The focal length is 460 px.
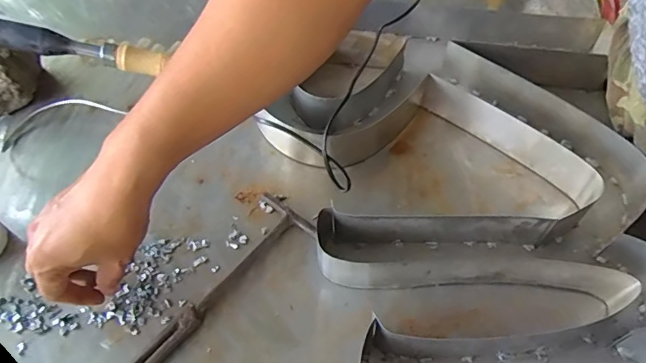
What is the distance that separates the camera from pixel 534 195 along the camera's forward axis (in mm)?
498

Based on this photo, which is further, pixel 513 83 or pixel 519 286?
pixel 513 83

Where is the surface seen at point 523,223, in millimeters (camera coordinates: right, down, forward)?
(188, 40, 433)

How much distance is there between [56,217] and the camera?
1.186ft

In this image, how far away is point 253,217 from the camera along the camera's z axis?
49.3 centimetres

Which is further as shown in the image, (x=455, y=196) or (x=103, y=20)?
(x=103, y=20)

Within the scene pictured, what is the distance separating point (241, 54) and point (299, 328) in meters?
0.240

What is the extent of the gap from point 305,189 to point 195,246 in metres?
0.133

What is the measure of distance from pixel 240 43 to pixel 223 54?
1.4 cm

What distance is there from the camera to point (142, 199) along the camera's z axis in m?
0.358

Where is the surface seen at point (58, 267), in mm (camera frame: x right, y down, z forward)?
(-205, 67, 359)

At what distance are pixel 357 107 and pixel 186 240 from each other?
0.858ft

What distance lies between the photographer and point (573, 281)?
41.6 cm

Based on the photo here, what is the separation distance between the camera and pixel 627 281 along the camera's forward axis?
1.267ft

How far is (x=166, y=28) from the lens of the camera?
27.49 inches

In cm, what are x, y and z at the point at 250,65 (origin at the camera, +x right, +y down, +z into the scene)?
(-5.2, -8.3, 34.5)

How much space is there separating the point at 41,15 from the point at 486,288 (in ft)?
2.370

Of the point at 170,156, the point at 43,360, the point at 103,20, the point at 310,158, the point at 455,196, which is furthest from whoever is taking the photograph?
the point at 103,20

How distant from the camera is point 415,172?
523mm

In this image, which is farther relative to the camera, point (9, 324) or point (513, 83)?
point (513, 83)

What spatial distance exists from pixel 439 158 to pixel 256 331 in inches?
11.00

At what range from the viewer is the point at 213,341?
41.3 centimetres

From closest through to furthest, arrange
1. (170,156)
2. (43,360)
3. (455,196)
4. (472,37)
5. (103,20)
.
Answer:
(170,156) < (43,360) < (455,196) < (472,37) < (103,20)
